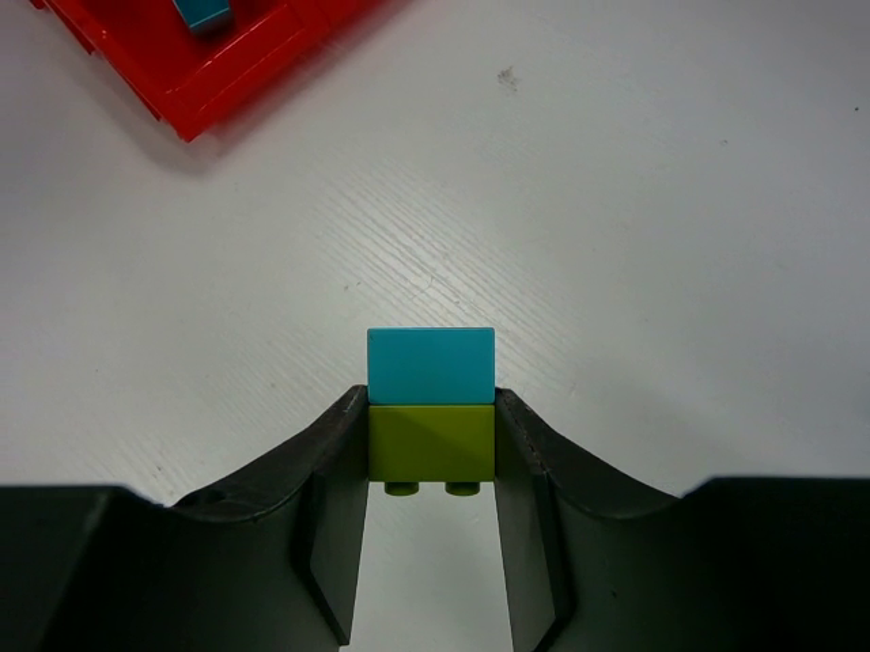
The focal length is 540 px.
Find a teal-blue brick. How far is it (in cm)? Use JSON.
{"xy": [418, 366], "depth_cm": 13.3}
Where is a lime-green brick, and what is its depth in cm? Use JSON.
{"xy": [418, 442], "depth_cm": 13.1}
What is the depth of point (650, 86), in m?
0.339
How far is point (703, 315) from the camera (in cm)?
28.6
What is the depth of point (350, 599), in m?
0.114
